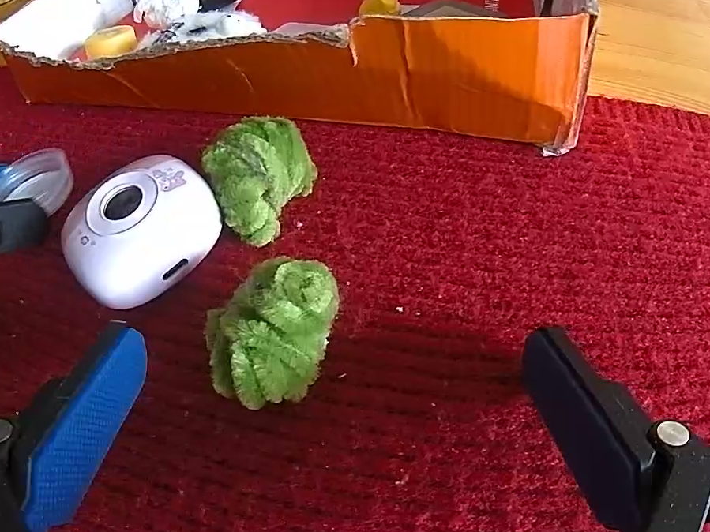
### Determine whether the green fuzzy plush near <266, 342> is wider than 2 cm. Write 1 for yes and 0 for no.
1

### How far is the cut-open cardboard box near <490, 75> away from the green fuzzy plush near <266, 342> (centimeters)? Leave out the unit.
11.0

